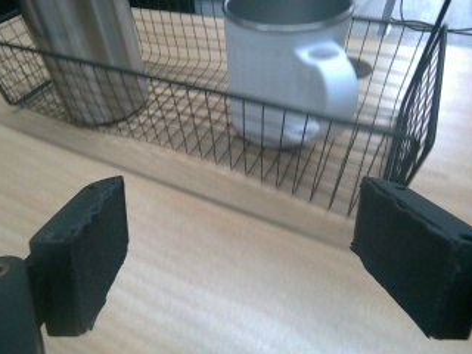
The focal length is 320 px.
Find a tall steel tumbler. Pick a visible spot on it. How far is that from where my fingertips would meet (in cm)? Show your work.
Where the fingertips would meet: pixel (238, 201), depth ≈ 11.2 cm
Tall steel tumbler: pixel (80, 28), depth ≈ 24.9 cm
Forward = object depth - fingertip depth = 24.9 - 11.2 = 13.7 cm
Right of the fingertips ≈ -11.3 cm
Down from the fingertips ≈ -12.5 cm
Distance = sqrt(forward^2 + right^2 + down^2) = sqrt(13.7^2 + (-11.3)^2 + (-12.5)^2) = 21.7 cm
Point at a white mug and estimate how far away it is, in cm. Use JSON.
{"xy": [291, 70], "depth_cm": 19.8}
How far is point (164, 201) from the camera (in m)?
0.24
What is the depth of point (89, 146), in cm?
28.9
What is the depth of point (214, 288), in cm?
19.1
